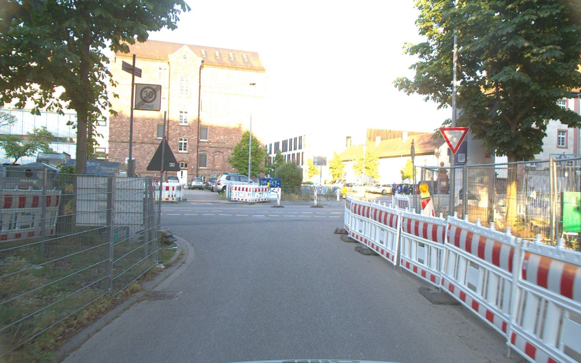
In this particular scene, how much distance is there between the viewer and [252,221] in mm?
18537

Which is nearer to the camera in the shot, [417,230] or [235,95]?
[417,230]

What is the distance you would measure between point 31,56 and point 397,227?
6.99 metres

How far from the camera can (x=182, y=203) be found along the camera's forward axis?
31285 millimetres

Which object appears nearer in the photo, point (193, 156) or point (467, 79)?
point (467, 79)

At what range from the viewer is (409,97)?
15757mm

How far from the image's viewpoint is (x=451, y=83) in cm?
1502

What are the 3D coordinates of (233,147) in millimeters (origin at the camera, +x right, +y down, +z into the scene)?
(-9206, -4421, 72999)

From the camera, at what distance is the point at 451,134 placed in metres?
13.6

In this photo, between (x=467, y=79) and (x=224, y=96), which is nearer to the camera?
(x=467, y=79)

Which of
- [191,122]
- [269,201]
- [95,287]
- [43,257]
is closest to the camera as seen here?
[95,287]

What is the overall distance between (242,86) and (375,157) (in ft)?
73.4

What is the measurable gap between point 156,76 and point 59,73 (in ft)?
211

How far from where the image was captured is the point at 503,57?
12.2 meters

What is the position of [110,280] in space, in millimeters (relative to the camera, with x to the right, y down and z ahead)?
(-2765, 1465, 7332)

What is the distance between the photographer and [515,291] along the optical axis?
4922mm

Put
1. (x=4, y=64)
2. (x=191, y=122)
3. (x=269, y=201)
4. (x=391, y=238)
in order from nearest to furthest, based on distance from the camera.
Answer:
(x=4, y=64) < (x=391, y=238) < (x=269, y=201) < (x=191, y=122)

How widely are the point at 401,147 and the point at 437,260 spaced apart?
2837 inches

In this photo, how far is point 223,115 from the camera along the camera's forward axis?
7257cm

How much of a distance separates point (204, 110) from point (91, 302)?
223 ft

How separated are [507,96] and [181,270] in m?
9.56

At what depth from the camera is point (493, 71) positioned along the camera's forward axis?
512 inches

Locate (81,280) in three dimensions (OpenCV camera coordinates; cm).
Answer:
(-315, 143, 723)
